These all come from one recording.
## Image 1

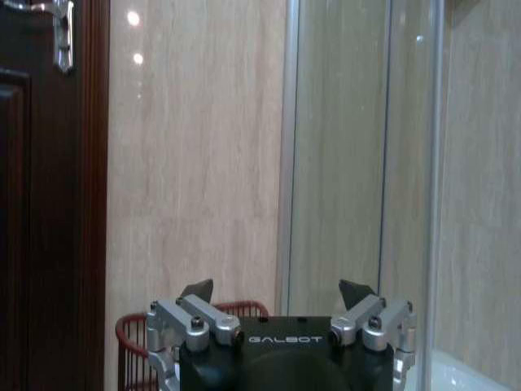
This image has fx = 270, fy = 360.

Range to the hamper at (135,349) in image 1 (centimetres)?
52.7 cm
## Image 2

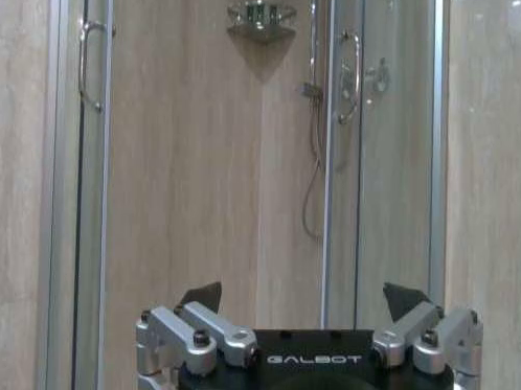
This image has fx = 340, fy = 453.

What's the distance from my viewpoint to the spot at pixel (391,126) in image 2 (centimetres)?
106.3 cm
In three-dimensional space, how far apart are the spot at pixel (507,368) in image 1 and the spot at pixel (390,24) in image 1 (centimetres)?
101.7 cm
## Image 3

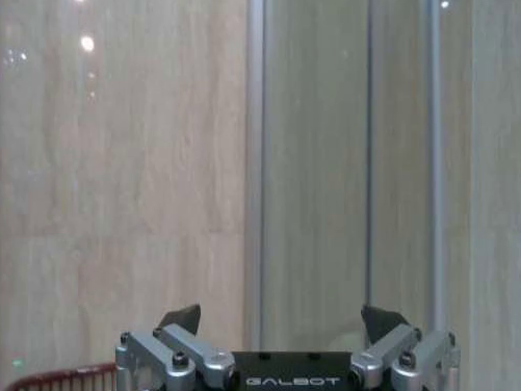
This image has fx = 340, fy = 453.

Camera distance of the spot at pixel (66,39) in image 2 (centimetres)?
107.7 cm
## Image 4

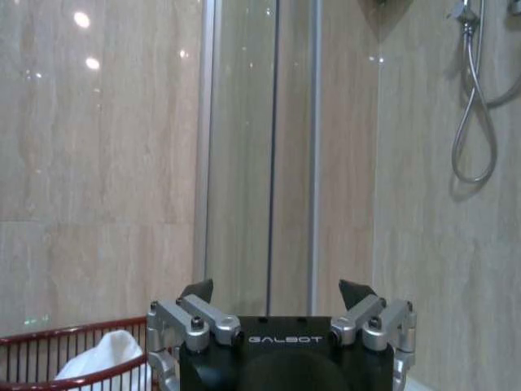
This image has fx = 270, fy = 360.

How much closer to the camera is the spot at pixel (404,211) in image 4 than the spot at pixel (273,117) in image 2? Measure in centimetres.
43.8 cm
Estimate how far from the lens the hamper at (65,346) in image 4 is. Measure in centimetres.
62.1 cm
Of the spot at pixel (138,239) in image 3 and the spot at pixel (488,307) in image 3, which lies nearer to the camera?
the spot at pixel (138,239) in image 3
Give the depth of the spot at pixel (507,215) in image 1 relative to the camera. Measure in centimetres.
95.8 cm
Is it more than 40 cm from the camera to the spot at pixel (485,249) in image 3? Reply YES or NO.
YES
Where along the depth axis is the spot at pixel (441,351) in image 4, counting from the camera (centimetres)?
92.3 cm
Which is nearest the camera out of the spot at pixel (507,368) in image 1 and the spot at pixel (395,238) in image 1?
the spot at pixel (395,238) in image 1
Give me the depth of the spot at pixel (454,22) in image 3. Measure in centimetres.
109.2 cm
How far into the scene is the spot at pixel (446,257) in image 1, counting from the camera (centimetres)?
112.5 cm
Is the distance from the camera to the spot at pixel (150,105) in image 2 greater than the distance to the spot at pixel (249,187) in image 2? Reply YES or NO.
NO
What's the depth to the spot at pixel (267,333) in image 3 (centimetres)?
74.1 cm
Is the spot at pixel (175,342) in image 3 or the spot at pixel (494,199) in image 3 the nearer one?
the spot at pixel (175,342) in image 3
